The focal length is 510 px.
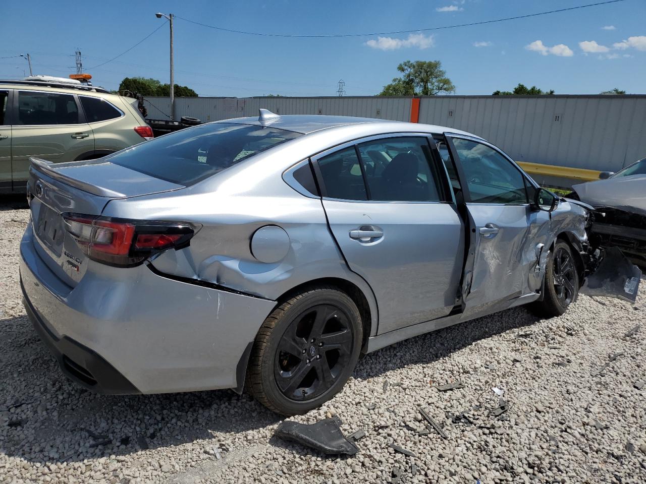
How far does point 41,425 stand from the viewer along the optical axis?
264 cm

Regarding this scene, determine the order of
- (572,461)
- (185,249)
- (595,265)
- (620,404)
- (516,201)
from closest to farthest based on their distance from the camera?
1. (185,249)
2. (572,461)
3. (620,404)
4. (516,201)
5. (595,265)

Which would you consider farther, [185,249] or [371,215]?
[371,215]

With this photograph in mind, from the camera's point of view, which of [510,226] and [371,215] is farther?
[510,226]

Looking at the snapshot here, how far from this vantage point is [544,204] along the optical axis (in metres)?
4.21

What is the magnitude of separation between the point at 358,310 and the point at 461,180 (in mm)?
1253

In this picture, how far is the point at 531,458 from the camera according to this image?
2.72 metres

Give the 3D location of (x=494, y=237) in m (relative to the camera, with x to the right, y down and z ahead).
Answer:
(1.21, -0.03, 3.60)

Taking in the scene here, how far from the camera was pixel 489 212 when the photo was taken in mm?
3619

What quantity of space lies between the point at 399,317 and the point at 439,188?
0.92 meters

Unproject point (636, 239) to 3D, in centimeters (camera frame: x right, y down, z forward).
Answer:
(373, -3, 607)

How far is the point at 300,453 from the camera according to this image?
8.64ft

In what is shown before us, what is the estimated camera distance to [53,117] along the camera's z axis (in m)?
7.54

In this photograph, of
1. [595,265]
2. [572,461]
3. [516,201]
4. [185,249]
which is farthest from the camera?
[595,265]

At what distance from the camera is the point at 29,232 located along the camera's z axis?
3113 mm

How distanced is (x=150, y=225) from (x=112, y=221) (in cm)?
16

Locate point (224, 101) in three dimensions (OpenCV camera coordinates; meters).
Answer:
(-6.10, -8.73, 31.69)

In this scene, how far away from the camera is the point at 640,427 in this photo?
306 centimetres

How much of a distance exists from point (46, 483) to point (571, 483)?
2.50m

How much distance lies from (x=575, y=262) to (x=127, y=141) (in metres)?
6.48

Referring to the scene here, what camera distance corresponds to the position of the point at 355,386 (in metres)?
3.29

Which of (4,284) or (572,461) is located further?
(4,284)

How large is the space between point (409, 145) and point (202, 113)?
109 ft
